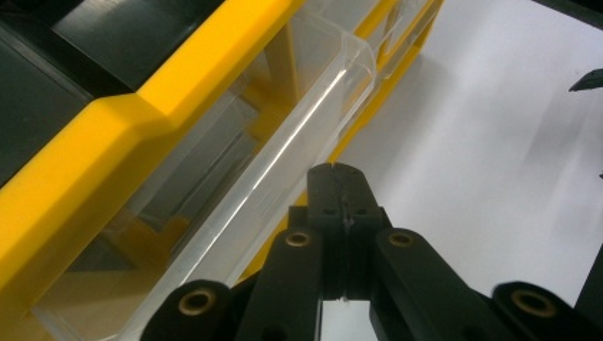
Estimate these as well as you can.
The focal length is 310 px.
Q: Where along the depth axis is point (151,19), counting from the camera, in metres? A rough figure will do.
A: 0.09 m
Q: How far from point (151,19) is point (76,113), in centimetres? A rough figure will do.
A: 4 cm
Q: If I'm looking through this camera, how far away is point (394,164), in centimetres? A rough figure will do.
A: 39 cm
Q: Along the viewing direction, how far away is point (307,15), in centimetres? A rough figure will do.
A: 12 cm
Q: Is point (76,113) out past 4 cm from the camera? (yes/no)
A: yes
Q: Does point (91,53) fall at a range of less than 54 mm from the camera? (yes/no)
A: no
